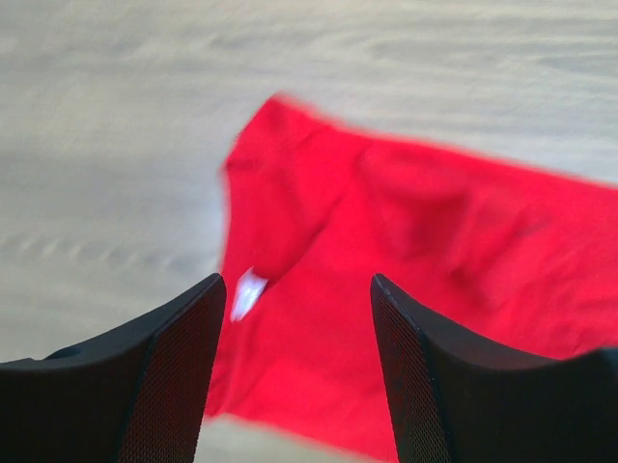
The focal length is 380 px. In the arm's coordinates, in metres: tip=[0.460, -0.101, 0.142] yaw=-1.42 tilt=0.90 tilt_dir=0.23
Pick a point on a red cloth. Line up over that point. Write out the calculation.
Red cloth: at (507, 248)
Going straight down, the gripper lands at: (319, 265)
Error right in the picture ~ 0.127 m
Error up in the picture ~ 0.012 m
Picture right, in the arm's axes = (cos(yaw), sin(yaw)) = (cos(-1.42), sin(-1.42)) = (0.150, -0.989)
Picture up, in the arm's axes = (-sin(yaw), cos(yaw)) = (0.989, 0.150)
Move = error right * picture right + error up * picture up = 0.127 * (0.150, -0.989) + 0.012 * (0.989, 0.150) = (0.031, -0.124) m
Target = tip + move = (0.460, -0.101) + (0.031, -0.124) = (0.491, -0.225) m
Length of the move = sqrt(0.031**2 + (-0.124)**2) = 0.128 m
Lined up before the move (within 0.02 m)? 0.128 >= 0.02, so no
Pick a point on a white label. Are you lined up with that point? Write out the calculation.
White label: at (249, 286)
Going straight down, the gripper lands at: (319, 265)
Error right in the picture ~ -0.051 m
Error up in the picture ~ -0.017 m
Picture right, in the arm's axes = (cos(yaw), sin(yaw)) = (cos(-1.42), sin(-1.42)) = (0.150, -0.989)
Picture up, in the arm's axes = (-sin(yaw), cos(yaw)) = (0.989, 0.150)
Move = error right * picture right + error up * picture up = -0.051 * (0.150, -0.989) + (-0.017) * (0.989, 0.150) = (-0.024, 0.048) m
Target = tip + move = (0.460, -0.101) + (-0.024, 0.048) = (0.436, -0.053) m
Length of the move = sqrt((-0.024)**2 + 0.048**2) = 0.054 m
Lined up (within 0.02 m)? 0.054 >= 0.02, so no
